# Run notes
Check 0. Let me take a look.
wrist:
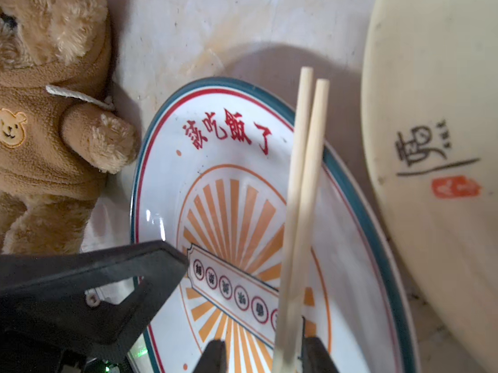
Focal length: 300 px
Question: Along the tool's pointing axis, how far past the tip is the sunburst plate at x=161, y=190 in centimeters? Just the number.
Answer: 11.0

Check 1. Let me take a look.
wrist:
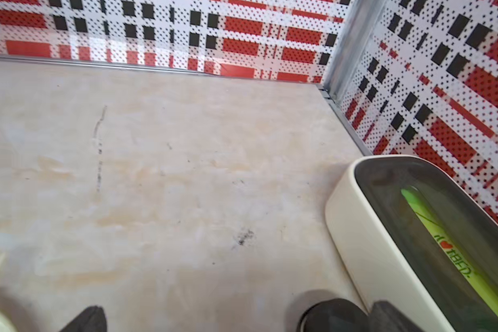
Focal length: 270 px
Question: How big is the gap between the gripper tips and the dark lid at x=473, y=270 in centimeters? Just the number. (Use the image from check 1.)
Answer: 22.8

